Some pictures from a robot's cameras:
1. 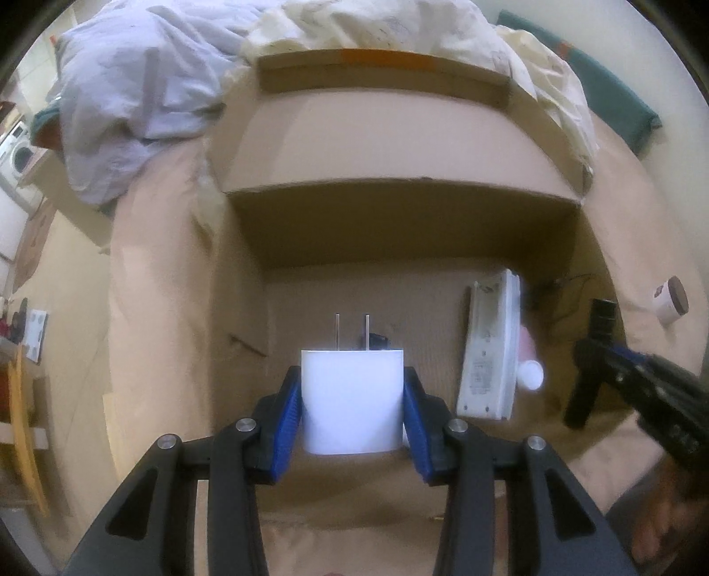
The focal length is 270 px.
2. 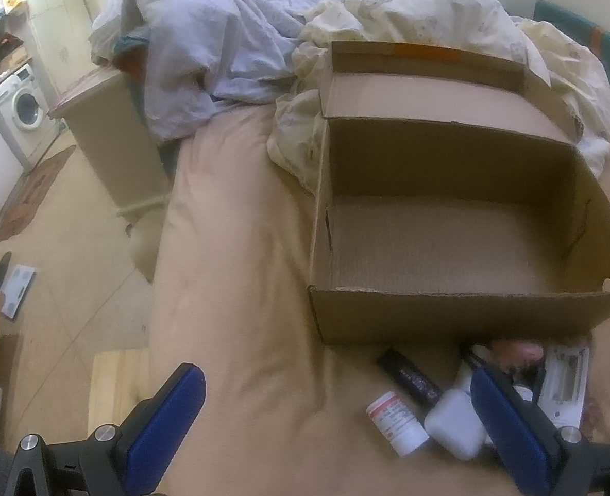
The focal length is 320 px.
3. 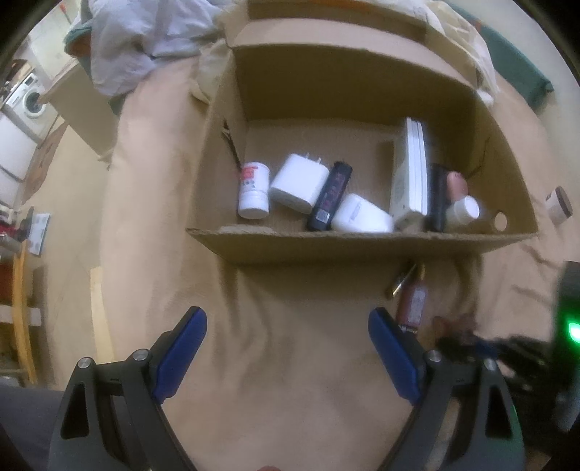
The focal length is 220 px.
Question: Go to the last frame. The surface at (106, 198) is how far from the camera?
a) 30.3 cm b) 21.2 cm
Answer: b) 21.2 cm

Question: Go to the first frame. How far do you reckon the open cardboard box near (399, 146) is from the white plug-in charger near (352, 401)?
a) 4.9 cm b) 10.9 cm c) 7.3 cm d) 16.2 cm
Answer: d) 16.2 cm

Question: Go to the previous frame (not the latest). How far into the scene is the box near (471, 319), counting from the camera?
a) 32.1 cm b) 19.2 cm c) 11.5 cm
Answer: b) 19.2 cm

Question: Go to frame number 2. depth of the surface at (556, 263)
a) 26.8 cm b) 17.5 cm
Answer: a) 26.8 cm

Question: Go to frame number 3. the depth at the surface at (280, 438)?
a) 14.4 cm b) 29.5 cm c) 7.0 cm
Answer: a) 14.4 cm

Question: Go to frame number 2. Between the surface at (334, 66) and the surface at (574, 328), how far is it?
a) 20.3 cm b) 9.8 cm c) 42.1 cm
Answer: c) 42.1 cm

